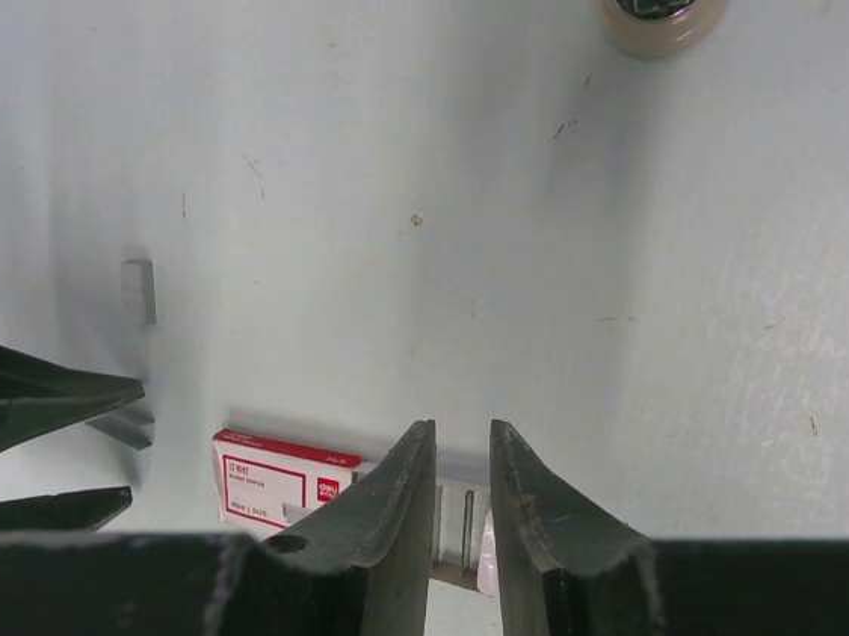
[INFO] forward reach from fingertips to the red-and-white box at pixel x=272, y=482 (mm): 35
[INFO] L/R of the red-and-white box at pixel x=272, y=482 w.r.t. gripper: left
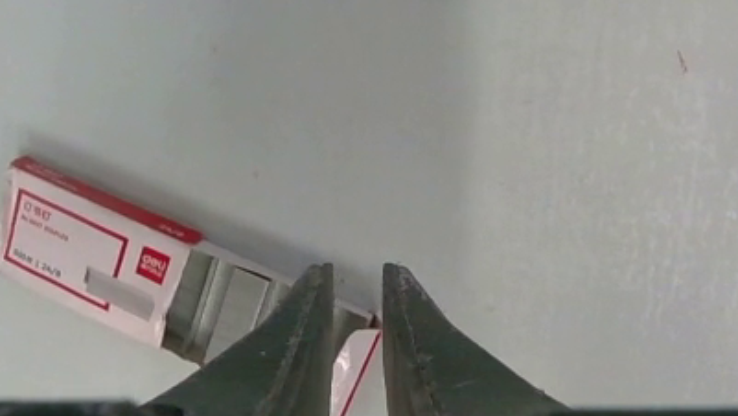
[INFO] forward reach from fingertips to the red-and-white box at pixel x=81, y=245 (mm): 52
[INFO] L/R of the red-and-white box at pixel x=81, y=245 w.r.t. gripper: left
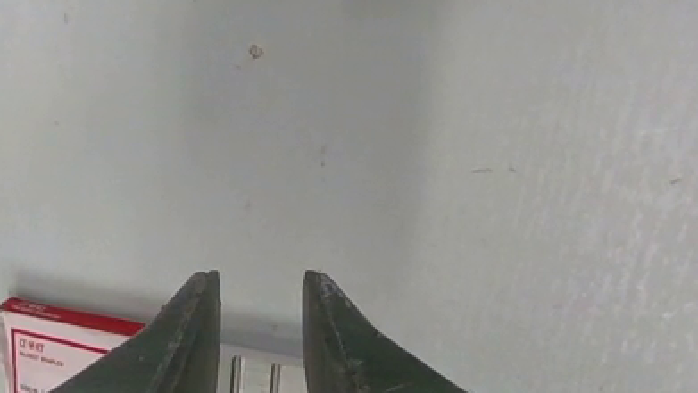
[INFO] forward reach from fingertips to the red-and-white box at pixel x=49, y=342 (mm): 35
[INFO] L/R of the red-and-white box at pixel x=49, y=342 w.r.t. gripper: left
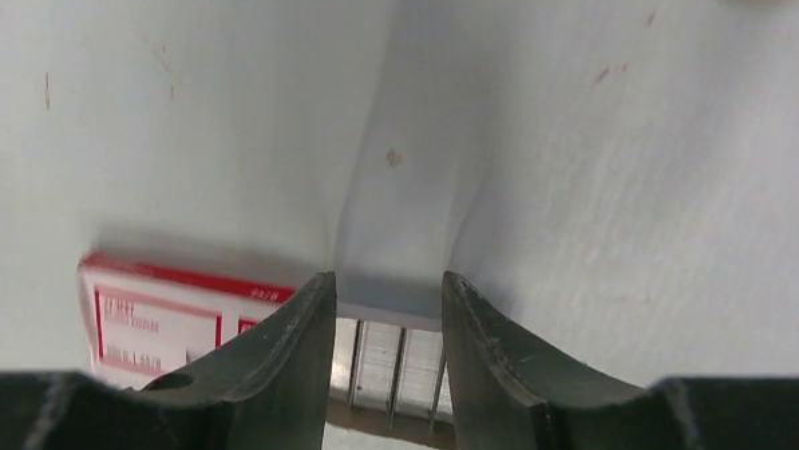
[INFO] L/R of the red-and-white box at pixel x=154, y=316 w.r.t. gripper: left
